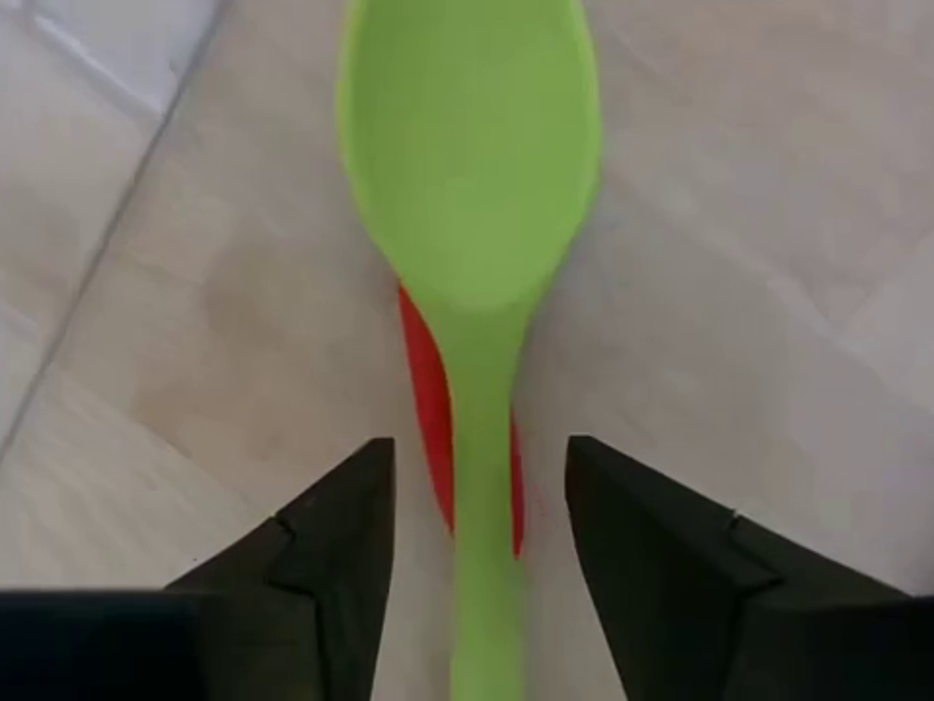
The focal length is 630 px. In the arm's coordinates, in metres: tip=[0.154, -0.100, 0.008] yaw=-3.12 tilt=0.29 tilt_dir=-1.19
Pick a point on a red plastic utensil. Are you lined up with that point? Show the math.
Red plastic utensil: at (425, 390)
Where the gripper would land: (479, 448)
Error right in the image ~ -0.011 m
Error up in the image ~ 0.010 m
Image right, in the arm's axes = (cos(yaw), sin(yaw)) = (cos(-3.12), sin(-3.12)) = (-1.000, -0.022)
Image up, in the arm's axes = (-sin(yaw), cos(yaw)) = (0.022, -1.000)
Move = error right * image right + error up * image up = -0.011 * (-1.000, -0.022) + 0.010 * (0.022, -1.000) = (0.011, -0.010) m
Goal = tip + move = (0.154, -0.100) + (0.011, -0.010) = (0.165, -0.110) m
Distance to move = sqrt(0.011**2 + (-0.010)**2) = 0.015 m
Lined up (within 0.02 m)? 0.015 < 0.02, so yes
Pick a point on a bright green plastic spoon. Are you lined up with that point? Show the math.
Bright green plastic spoon: at (467, 117)
Where the gripper would land: (479, 448)
Error right in the image ~ -0.003 m
Error up in the image ~ 0.057 m
Image right, in the arm's axes = (cos(yaw), sin(yaw)) = (cos(-3.12), sin(-3.12)) = (-1.000, -0.022)
Image up, in the arm's axes = (-sin(yaw), cos(yaw)) = (0.022, -1.000)
Move = error right * image right + error up * image up = -0.003 * (-1.000, -0.022) + 0.057 * (0.022, -1.000) = (0.004, -0.057) m
Goal = tip + move = (0.154, -0.100) + (0.004, -0.057) = (0.158, -0.157) m
Distance to move = sqrt(0.004**2 + (-0.057)**2) = 0.057 m
Lined up (within 0.02 m)? 0.057 >= 0.02, so no
